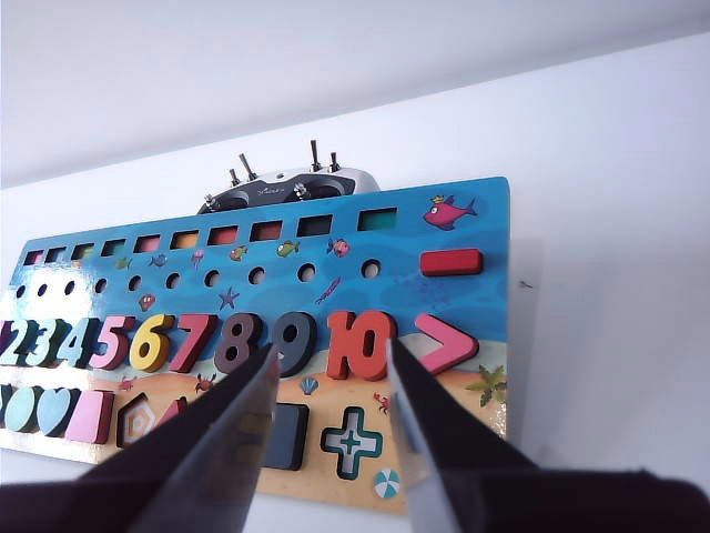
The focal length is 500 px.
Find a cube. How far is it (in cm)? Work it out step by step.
Location: (285, 434)
Edges: (282, 468), (292, 404)
Apparent size = sqrt((292 - 282)^2 + (468 - 404)^2) = 65 px
Physical size: about 3.4 cm
Distance = focal length * physical size / apparent size = 500 * 3.4 / 65 = 26.2 cm
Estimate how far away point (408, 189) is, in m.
0.315
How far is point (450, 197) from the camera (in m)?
0.300
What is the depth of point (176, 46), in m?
0.620
